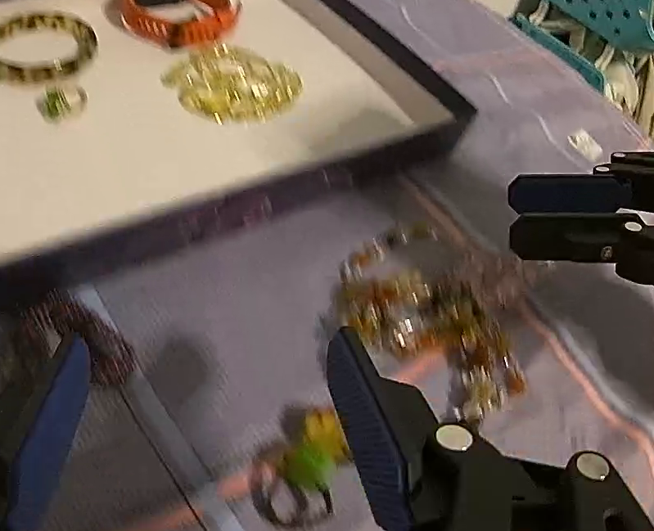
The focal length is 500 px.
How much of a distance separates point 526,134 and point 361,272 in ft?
0.69

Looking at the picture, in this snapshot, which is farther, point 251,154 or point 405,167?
point 405,167

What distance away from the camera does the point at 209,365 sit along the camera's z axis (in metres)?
0.16

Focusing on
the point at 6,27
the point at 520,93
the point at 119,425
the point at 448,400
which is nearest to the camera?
the point at 119,425

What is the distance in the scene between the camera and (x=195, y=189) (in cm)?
19.9

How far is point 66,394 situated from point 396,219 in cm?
17.2

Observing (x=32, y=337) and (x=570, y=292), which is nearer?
(x=32, y=337)

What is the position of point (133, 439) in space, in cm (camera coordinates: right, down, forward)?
(-5.5, 5.3, 13.5)

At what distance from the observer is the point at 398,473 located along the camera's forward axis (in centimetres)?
7.9

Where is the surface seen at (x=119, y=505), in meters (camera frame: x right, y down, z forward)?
(-0.054, 0.070, 0.121)

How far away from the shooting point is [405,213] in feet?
0.78

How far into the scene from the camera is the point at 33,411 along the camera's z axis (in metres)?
0.08

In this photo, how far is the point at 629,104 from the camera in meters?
0.86

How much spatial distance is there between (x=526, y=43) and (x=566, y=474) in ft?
1.69

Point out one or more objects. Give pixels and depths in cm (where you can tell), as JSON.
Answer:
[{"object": "orange watch", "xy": [176, 12]}, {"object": "patterned bangle", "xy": [38, 49]}, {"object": "dark beaded bracelet", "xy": [74, 331]}, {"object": "small ring", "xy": [63, 104]}, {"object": "dark tray", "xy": [376, 24], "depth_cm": 29.4}, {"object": "gold chain", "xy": [233, 83]}]

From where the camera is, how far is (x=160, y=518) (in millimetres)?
124

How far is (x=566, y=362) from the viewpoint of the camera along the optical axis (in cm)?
21.7
